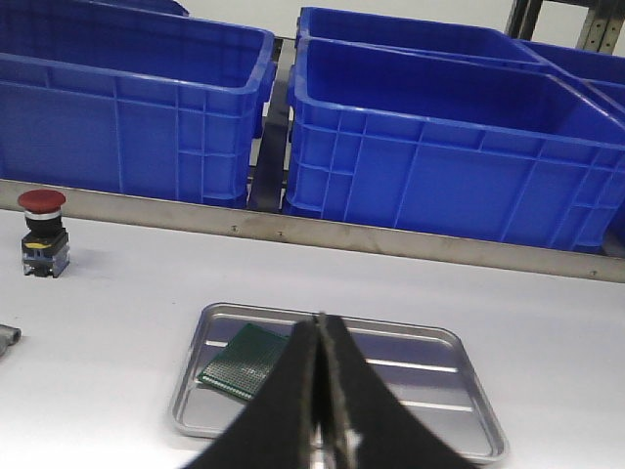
Please tell me the depth of the spot at pixel column 30, row 145 as seen from the camera.
A) 10in
B) 21in
C) 15in
D) 31in
B)

How far into the scene is the green circuit board at column 245, row 360, counting from the camera?
A) 8in
B) 15in
B)

What's the distance between the spot at pixel column 167, row 441 and the spot at pixel column 144, row 381?
A) 9in
B) 2in
C) 4in
D) 1in
B)

Say which is more distant from the camera: the spot at pixel column 200, row 261 or the spot at pixel column 149, row 390.
A) the spot at pixel column 149, row 390
B) the spot at pixel column 200, row 261
B)

Assess if the spot at pixel column 559, row 358 is at a larger distance from the camera than the spot at pixel column 469, row 426.
A) Yes
B) No
A)

Please compare the spot at pixel column 167, row 441 and the grey metal tray at column 430, row 384 and say which is nearer to the camera.
A) the spot at pixel column 167, row 441
B) the grey metal tray at column 430, row 384
A)

